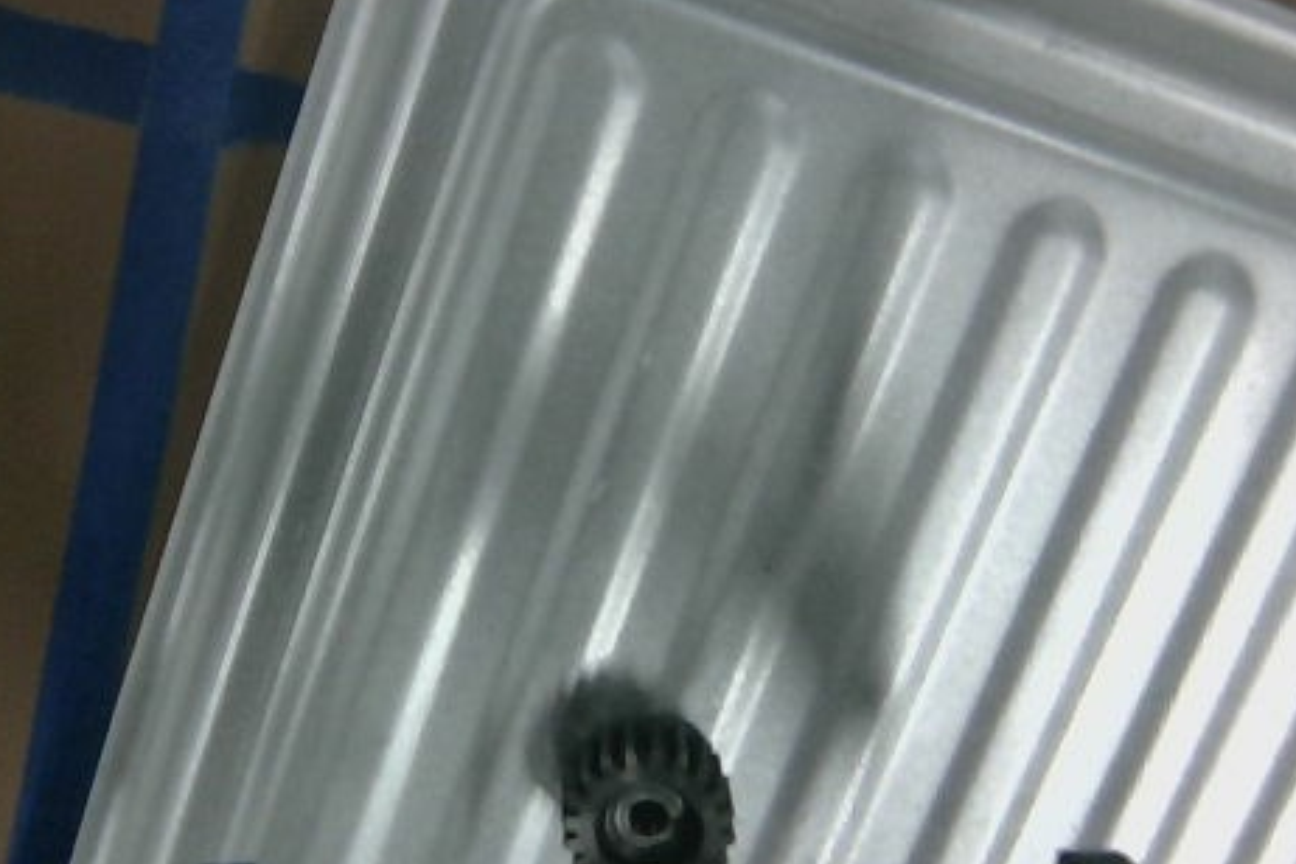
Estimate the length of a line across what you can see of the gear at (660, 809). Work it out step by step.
Physical size ≈ 2.1 cm
Endpoints: (565, 820), (730, 802)
Apparent size = √((730 − 565)² + (820 − 802)²) = 166 px
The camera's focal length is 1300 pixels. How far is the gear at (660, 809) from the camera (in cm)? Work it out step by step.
Depth = focal length × physical size / apparent size = 1300 × 2.1 / 166 = 16.4 cm
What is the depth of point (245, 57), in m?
0.16
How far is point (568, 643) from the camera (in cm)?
17.0
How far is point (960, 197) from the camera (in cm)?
15.9
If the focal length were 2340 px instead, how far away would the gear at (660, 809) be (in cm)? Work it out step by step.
Depth = focal length × physical size / apparent size = 2340 × 2.1 / 166 = 29.6 cm
